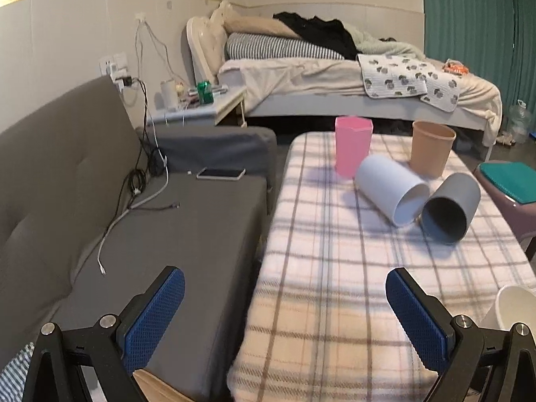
Of the pink cup seen at (352,149) and the bed seen at (354,85), the one in front from the camera's view is the pink cup.
Weighing the phone seen at (221,174) against the tan cup seen at (432,153) for camera distance, the nearer is the tan cup.
In camera coordinates, the grey sofa seen at (93,213) has a depth of 58 cm.
